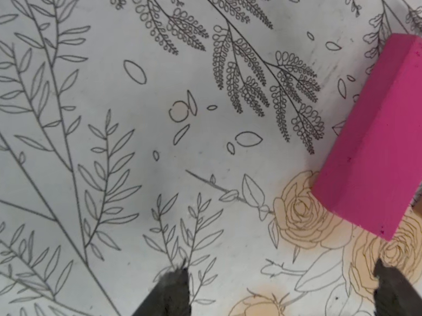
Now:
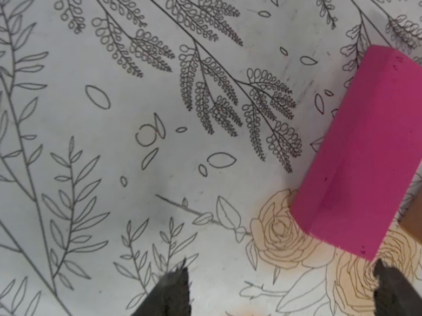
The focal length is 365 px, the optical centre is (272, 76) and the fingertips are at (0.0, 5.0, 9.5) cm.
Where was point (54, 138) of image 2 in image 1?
[92, 110]
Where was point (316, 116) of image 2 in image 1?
[339, 101]
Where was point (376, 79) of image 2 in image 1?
[397, 67]
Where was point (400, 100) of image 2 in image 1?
[419, 87]
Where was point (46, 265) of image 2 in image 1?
[79, 235]
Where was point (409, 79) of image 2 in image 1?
out of view
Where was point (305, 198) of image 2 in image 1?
[326, 180]
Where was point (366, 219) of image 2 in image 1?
[383, 201]
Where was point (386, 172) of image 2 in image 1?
[404, 157]
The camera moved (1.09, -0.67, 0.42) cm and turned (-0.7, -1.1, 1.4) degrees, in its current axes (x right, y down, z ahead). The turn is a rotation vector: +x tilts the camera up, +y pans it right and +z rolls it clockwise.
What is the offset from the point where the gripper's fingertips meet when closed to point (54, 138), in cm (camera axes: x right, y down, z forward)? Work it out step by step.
Match in image 1: (92, 110)
Lens distortion: small
Corrected for the turn = (92, 110) rotated by (0.7, 1.1, -1.4) degrees = (102, 109)
Shift in x = 102 − 54 = 48 px
Pixels from centre = 102 − 272 = -170 px
Depth = (focal length × move right − pixels from centre × move ahead) ÷ shift = (365 × 1.09 − (-170) × 0.42) ÷ 48 = (397.85 − (-71.4)) ÷ 48 = 469.25 ÷ 48 = 9.8 cm
Right of the camera = (x − centre x) × depth ÷ focal length = (54 − 272) × 9.8 ÷ 365 = -5.9 cm
Down from the camera = (y − centre y) × depth ÷ focal length = (138 − 76) × 9.8 ÷ 365 = 1.7 cm
Offset = (right, down, depth) − fingertips = (-5.9, 1.7, 9.8) − (0.0, 5.0, 9.5) = (-5.9, -3.3, 0.3) cm
Between the fingers? no
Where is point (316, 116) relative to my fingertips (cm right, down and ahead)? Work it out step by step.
Match in image 1: (339, 101)
Lens distortion: small
Corrected for the turn = (339, 101) rotated by (0.7, 1.1, -1.4) degrees = (347, 95)
Shift in x = 347 − 316 = 31 px
Pixels from centre = 347 − 272 = 75 px
Depth = (focal length × move right − pixels from centre × move ahead) ÷ shift = (365 × 1.09 − 75 × 0.42) ÷ 31 = (397.85 − 31.5) ÷ 31 = 366.35 ÷ 31 = 11.8 cm
Right of the camera = (x − centre x) × depth ÷ focal length = (316 − 272) × 11.8 ÷ 365 = 1.4 cm
Down from the camera = (y − centre y) × depth ÷ focal length = (116 − 76) × 11.8 ÷ 365 = 1.3 cm
Offset = (right, down, depth) − fingertips = (1.4, 1.3, 11.8) − (0.0, 5.0, 9.5) = (1.4, -3.7, 2.3) cm
Between the fingers? no
